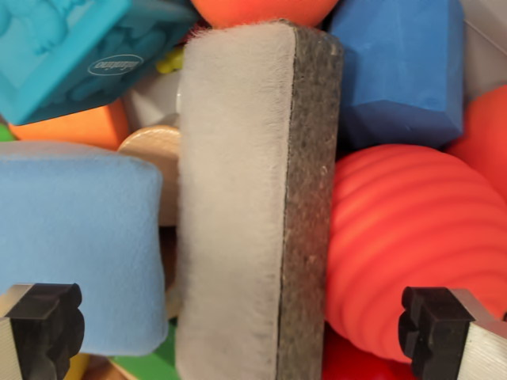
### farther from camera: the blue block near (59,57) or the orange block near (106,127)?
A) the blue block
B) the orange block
B) the orange block

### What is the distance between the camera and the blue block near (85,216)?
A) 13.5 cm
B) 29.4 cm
A) 13.5 cm

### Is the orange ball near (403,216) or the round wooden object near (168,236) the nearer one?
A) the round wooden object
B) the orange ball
B) the orange ball

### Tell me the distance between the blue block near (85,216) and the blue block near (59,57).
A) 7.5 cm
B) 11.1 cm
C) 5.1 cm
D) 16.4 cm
C) 5.1 cm

